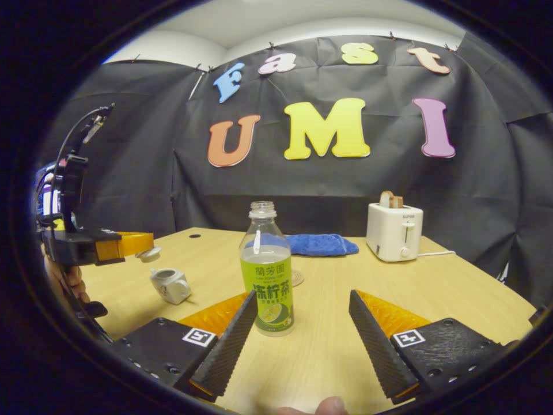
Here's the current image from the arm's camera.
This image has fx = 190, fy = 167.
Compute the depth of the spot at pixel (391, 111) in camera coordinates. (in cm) 55.5 centimetres.
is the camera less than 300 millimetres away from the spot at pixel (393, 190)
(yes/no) No.
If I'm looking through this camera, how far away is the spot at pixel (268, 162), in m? 0.790 metres.
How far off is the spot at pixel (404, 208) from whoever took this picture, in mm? 423 millimetres.
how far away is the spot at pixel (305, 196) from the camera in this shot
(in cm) 72.0 centimetres.
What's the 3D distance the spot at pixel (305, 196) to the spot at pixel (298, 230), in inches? 6.5 inches.
